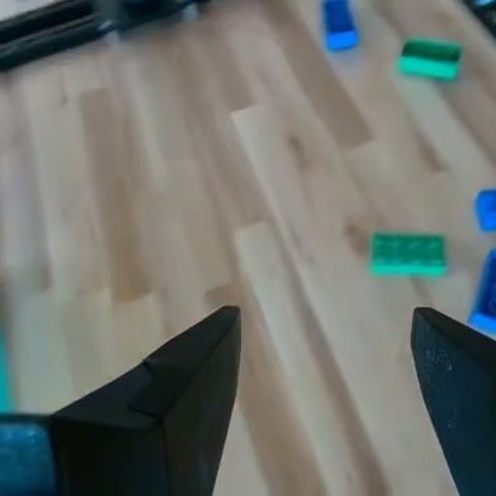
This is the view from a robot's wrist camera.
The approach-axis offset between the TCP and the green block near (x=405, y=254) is 0.266m.
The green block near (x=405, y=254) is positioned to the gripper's right.
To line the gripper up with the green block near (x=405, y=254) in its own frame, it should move 0.085m to the right and 0.078m down.
